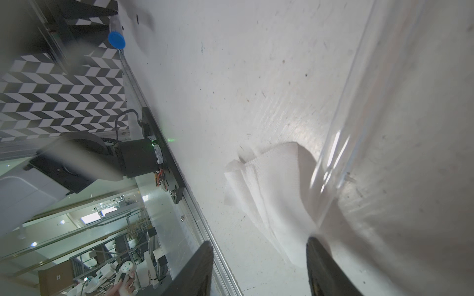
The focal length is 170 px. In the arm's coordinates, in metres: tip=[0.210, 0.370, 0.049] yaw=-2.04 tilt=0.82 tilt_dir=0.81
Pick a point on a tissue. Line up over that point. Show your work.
Tissue: pixel (272, 184)
Going straight down, the gripper lands at: (284, 220)
Offset right in the image ≈ -0.010 m
Offset up in the image ≈ 0.023 m
Image right, in the arm's axes = (cos(yaw), sin(yaw)) = (cos(-2.04), sin(-2.04)) = (-0.452, -0.892)
Image up, in the arm's axes = (-sin(yaw), cos(yaw)) = (0.892, -0.452)
Move = offset right * image right + offset up * image up = -0.010 * (-0.452, -0.892) + 0.023 * (0.892, -0.452) = (0.025, -0.001) m
Target = tip + move = (0.210, 0.370) + (0.025, -0.001) = (0.235, 0.369) m
Distance to move = sqrt(0.025^2 + (-0.001)^2) = 0.025 m
Lined up before moving (within 0.02 m)? 0.025 >= 0.02, so no
